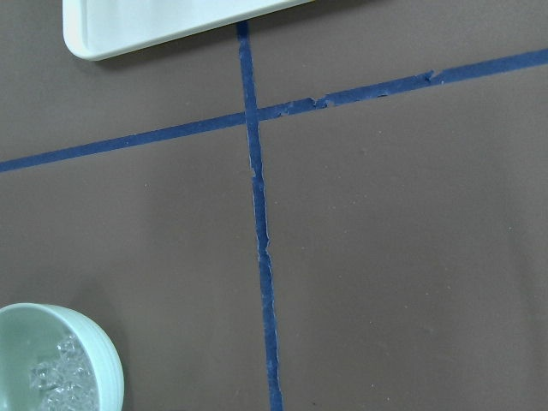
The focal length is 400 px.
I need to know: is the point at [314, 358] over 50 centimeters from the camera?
Nope
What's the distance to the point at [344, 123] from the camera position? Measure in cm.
~28.7 centimeters
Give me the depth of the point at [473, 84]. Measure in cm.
~26.4 centimeters
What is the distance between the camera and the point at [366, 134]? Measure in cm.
~28.2 centimeters
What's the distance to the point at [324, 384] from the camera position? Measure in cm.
~27.7 centimeters
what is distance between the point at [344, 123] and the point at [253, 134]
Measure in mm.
~70 millimeters
